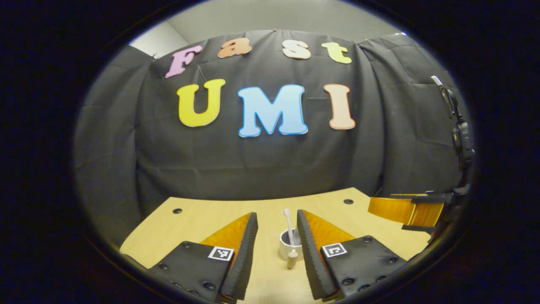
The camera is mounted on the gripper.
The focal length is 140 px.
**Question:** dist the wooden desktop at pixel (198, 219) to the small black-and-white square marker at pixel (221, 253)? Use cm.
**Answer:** 64.9 cm

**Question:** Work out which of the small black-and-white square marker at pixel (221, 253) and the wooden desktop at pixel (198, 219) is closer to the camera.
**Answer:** the small black-and-white square marker

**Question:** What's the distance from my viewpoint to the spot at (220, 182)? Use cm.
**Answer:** 78.9 cm

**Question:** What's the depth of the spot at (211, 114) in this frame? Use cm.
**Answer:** 76.5 cm

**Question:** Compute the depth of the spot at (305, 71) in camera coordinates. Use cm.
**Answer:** 77.1 cm

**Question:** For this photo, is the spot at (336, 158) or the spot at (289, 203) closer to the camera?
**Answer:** the spot at (289, 203)

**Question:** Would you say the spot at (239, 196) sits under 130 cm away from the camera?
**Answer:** yes

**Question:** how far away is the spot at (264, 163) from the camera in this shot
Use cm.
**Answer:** 80.2 cm

